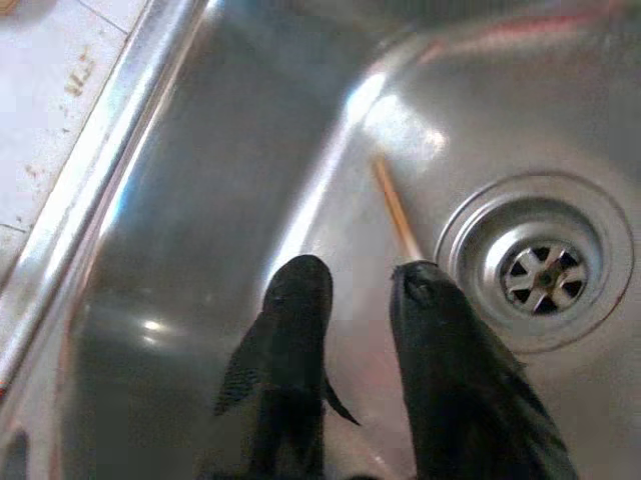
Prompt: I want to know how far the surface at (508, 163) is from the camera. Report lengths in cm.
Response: Maybe 25.6 centimetres.

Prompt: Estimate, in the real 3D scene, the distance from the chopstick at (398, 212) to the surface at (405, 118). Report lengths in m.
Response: Around 0.080 metres, point to point.

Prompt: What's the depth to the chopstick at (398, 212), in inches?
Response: Somewhere near 11.5 inches.

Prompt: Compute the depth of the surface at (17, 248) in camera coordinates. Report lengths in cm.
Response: I'd estimate 33.2 centimetres.

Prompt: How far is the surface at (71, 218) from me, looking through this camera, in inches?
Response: Approximately 12.4 inches.

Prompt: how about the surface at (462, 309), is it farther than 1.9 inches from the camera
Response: yep

